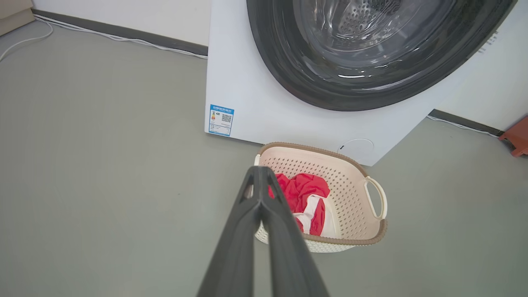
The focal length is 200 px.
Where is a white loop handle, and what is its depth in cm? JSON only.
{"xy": [369, 178], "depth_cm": 47.8}
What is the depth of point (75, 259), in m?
0.37
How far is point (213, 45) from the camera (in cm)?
42.8
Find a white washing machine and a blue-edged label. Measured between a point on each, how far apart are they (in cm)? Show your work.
White washing machine: at (331, 68), depth ≈ 45.0 cm
Blue-edged label: at (220, 114), depth ≈ 57.1 cm
Difference across the image ≈ 28.8 cm
Depth difference = 57.1 - 45.0 = 12.1 cm
Distance = sqrt(difference across the image^2 + depth difference^2) = sqrt(28.8^2 + 12.1^2) = 31.2 cm
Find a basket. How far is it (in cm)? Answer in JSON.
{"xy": [292, 159], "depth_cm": 52.5}
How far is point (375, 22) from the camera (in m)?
0.42
